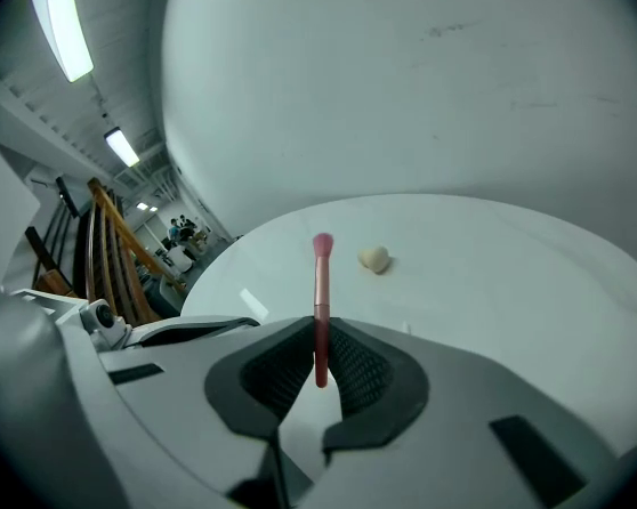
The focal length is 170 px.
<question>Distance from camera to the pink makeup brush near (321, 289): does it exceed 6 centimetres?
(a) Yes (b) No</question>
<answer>a</answer>
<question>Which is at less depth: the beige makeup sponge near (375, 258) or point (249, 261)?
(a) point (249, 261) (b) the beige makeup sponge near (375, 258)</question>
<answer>b</answer>
